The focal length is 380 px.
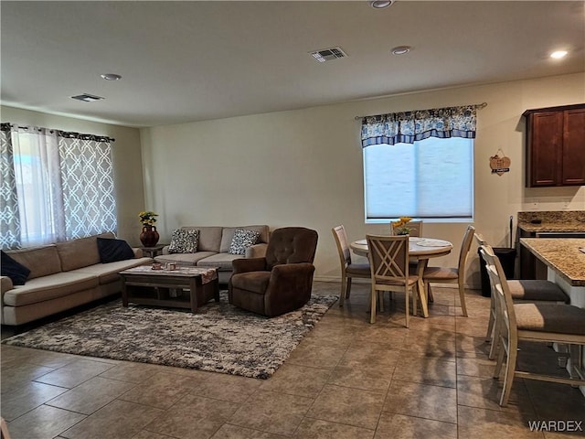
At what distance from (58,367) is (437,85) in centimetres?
492

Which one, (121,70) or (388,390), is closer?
(388,390)

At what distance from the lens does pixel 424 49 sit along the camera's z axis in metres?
3.37

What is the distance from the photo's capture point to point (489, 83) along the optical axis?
466 centimetres

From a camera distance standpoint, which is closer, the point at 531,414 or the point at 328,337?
the point at 531,414

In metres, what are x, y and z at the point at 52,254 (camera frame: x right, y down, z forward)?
(-3.07, 0.45, 4.87)

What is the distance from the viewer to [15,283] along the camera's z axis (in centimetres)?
414

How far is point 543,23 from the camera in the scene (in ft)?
9.42

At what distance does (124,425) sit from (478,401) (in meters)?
2.18

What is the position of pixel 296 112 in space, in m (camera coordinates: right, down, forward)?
(0.06, -1.61, 5.70)

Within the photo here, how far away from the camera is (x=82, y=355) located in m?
3.36

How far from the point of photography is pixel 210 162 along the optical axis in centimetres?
638

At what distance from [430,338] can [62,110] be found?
17.5 feet

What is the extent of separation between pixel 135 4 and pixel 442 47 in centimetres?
248

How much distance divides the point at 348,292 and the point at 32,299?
11.4 feet

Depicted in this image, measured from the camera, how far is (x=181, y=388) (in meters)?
2.72

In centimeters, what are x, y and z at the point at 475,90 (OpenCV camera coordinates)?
(229, -161, 475)

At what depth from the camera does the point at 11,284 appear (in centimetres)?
402

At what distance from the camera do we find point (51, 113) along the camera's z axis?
5.32m

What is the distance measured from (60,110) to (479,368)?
5.69m

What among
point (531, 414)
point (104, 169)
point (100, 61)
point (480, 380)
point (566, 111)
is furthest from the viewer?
point (104, 169)

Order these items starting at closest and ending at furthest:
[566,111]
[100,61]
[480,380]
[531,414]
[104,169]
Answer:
[531,414] → [480,380] → [100,61] → [566,111] → [104,169]

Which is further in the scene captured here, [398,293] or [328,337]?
[398,293]
